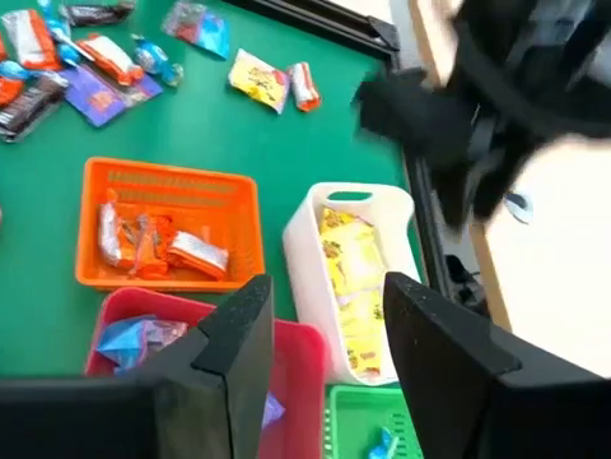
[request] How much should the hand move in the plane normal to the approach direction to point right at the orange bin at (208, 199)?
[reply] You'd move 91 mm left and 64 mm down.
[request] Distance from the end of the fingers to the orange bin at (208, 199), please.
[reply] roughly 326 mm
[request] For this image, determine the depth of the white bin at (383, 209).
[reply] It's about 473 mm away.
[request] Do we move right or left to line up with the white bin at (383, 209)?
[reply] Going by the photo, right.
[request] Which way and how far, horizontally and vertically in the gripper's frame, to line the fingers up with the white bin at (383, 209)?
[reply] The gripper should go 99 mm right and 91 mm down.
